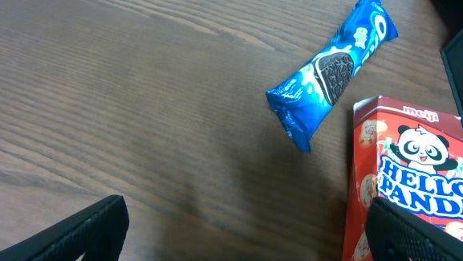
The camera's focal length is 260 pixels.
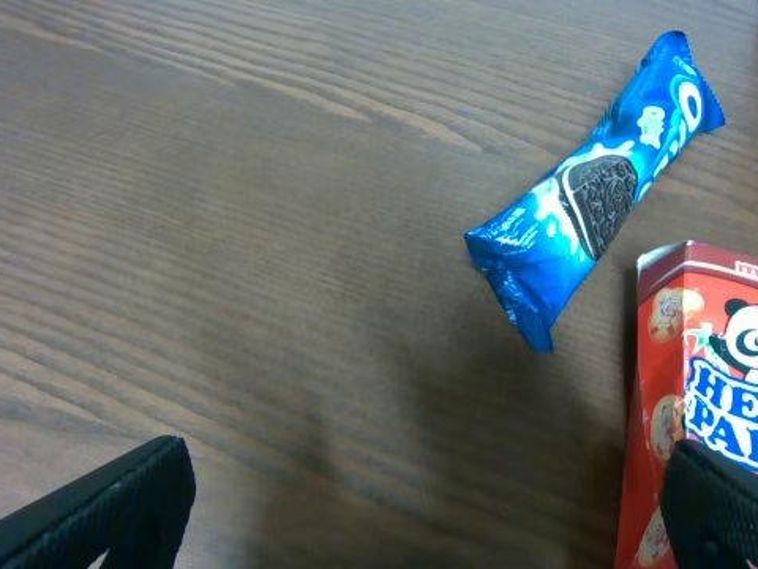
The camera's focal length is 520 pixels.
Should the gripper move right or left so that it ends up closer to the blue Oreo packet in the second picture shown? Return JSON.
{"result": "right"}
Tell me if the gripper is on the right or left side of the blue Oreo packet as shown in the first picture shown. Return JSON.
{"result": "left"}
